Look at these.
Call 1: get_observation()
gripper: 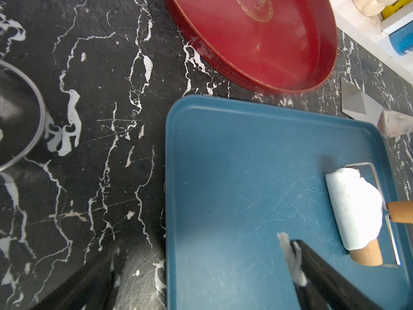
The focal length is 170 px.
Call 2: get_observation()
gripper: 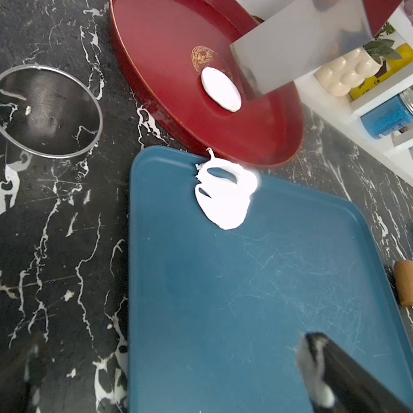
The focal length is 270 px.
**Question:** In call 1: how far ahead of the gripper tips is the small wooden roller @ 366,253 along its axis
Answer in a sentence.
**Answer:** In the gripper's forward direction, the gap from the tips to the small wooden roller @ 366,253 measures 7 centimetres.

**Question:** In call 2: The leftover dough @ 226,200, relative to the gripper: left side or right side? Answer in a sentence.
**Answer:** The lateral correction needed for the leftover dough @ 226,200 is to the right.

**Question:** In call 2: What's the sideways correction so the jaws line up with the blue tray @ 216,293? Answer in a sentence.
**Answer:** The horizontal offset in the image from the tool tip to the blue tray @ 216,293 is 3 centimetres right.

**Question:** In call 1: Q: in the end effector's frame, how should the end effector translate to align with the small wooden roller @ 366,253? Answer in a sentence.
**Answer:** The end effector points straight at the small wooden roller @ 366,253 after shifting 19 centimetres right and 11 centimetres down.

